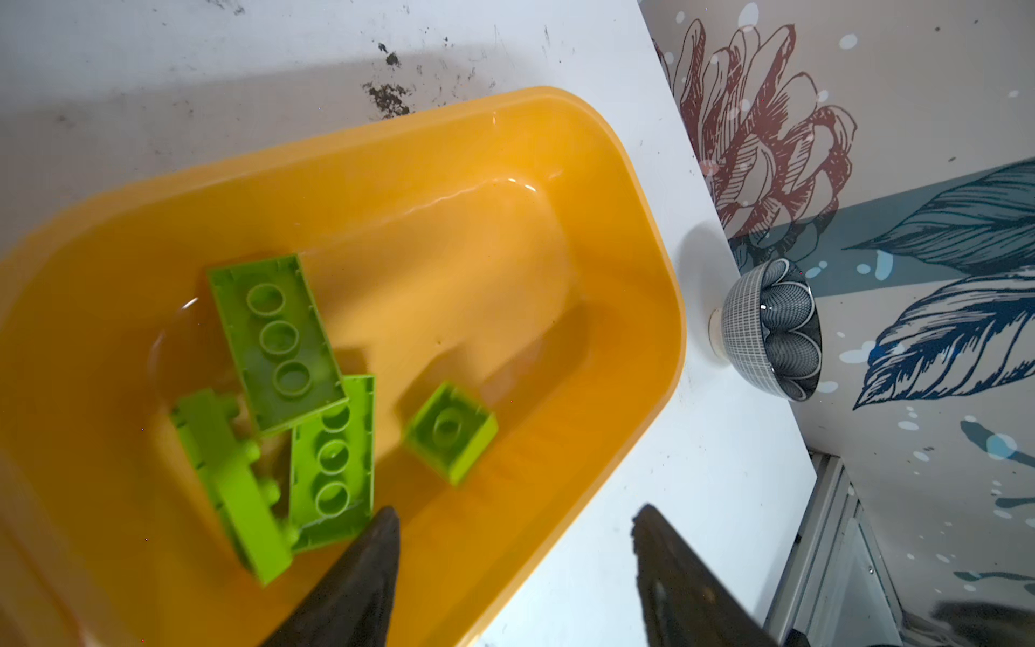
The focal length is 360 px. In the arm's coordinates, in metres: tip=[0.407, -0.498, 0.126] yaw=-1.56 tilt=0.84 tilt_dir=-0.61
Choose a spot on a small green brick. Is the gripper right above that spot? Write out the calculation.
Small green brick: pixel (450, 429)
Spot straight below the gripper: (399, 462)
Offset right in the image ~ 0.021 m
Offset up in the image ~ 0.015 m
Image right, in the arm's axes = (cos(yaw), sin(yaw)) = (cos(-1.56), sin(-1.56)) = (0.011, -1.000)
Image up, in the arm's axes = (-sin(yaw), cos(yaw)) = (1.000, 0.011)
Move = offset right * image right + offset up * image up = 0.021 * (0.011, -1.000) + 0.015 * (1.000, 0.011) = (0.015, -0.021) m
New position = tip + move = (0.407, -0.498) + (0.015, -0.021) = (0.422, -0.519) m
Length of the move = sqrt(0.015**2 + (-0.021)**2) = 0.026 m
Lined up (within 0.02 m)? 0.026 >= 0.02, so no
